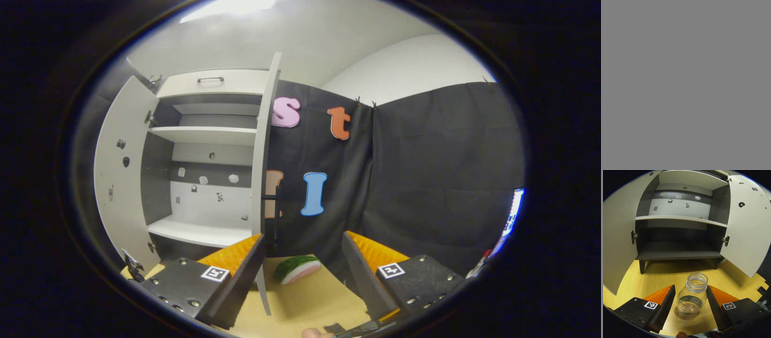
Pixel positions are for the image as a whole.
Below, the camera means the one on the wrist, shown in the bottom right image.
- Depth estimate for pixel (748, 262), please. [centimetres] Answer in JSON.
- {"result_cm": 21.6}
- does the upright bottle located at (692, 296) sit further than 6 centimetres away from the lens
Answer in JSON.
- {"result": true}
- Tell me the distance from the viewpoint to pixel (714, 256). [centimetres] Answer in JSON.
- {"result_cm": 36.5}
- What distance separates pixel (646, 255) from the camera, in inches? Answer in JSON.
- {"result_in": 12.0}
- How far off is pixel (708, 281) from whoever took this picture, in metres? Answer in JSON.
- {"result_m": 0.350}
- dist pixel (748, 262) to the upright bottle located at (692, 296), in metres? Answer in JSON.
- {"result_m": 0.260}
